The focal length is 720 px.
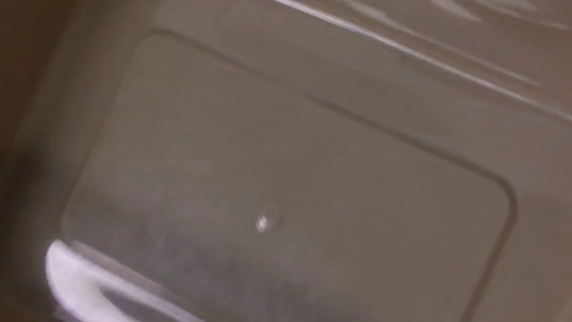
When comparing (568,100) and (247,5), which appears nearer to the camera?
(568,100)

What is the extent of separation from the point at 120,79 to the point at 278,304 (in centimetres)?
12.7

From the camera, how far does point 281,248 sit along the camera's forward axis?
0.983ft

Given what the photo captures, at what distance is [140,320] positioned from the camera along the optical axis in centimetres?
31.8

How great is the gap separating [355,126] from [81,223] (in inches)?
5.19

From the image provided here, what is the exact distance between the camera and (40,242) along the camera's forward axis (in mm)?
337

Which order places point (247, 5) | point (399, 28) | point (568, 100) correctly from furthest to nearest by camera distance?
point (247, 5) > point (399, 28) > point (568, 100)

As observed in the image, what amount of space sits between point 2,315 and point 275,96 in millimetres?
150

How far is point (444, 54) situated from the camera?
0.956 feet

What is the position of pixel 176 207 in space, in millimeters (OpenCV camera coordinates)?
(-48, 21, 319)

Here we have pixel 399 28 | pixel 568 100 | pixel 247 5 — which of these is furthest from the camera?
pixel 247 5

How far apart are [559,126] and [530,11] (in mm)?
46

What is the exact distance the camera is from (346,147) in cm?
29.7

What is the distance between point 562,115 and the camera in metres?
0.27

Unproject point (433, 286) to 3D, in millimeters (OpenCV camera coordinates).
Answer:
(58, 49, 276)

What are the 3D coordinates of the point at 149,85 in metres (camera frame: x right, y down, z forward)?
(-0.061, -0.033, 0.333)

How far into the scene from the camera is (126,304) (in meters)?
0.32

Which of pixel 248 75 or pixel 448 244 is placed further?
pixel 248 75

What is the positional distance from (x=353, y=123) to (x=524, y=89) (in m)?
0.07

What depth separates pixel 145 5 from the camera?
34.1 centimetres

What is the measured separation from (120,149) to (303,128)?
0.09 metres

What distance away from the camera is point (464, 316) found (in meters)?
0.27
